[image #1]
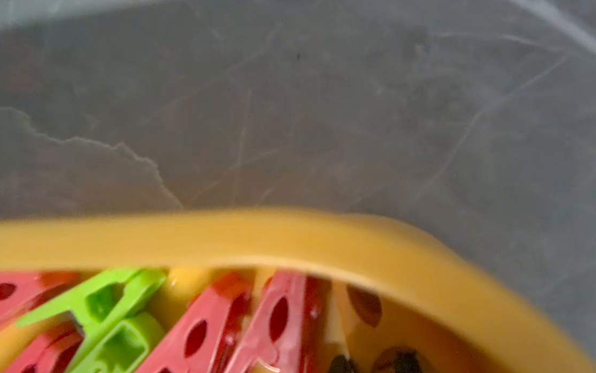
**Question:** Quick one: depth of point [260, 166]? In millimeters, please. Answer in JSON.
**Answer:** {"result_mm": 113}

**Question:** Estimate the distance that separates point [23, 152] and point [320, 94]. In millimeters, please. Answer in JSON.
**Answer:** {"result_mm": 107}

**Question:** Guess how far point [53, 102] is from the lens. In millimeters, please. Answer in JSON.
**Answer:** {"result_mm": 136}

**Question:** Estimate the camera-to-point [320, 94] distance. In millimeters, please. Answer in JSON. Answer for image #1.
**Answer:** {"result_mm": 105}

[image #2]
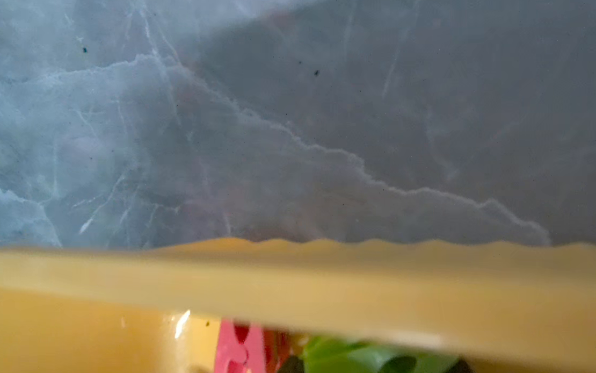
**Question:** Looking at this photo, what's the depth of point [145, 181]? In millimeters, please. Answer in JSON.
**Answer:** {"result_mm": 152}

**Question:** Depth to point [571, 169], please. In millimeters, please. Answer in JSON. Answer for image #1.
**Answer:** {"result_mm": 85}

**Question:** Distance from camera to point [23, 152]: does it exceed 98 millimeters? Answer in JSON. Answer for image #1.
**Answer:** {"result": true}

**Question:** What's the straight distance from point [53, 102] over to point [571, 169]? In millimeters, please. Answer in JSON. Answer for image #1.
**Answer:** {"result_mm": 163}

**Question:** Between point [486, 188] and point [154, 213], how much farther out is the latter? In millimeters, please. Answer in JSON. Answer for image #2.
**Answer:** {"result_mm": 66}

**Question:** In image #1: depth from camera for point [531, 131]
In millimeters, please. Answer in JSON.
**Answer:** {"result_mm": 87}

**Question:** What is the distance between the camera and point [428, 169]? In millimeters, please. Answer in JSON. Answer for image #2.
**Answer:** {"result_mm": 92}

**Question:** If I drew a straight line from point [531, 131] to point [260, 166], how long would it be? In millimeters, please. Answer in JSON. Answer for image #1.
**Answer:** {"result_mm": 78}

